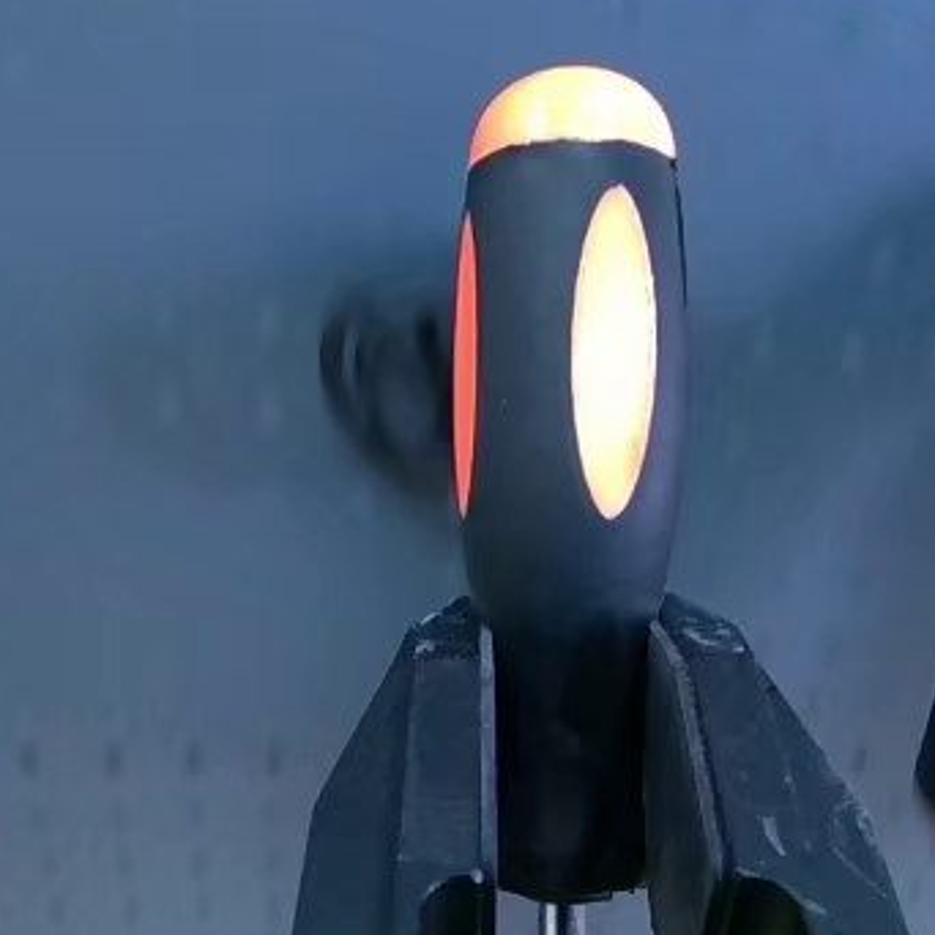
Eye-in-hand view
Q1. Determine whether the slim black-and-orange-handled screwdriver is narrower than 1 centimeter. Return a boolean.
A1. false

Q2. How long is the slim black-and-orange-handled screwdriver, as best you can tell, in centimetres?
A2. 9

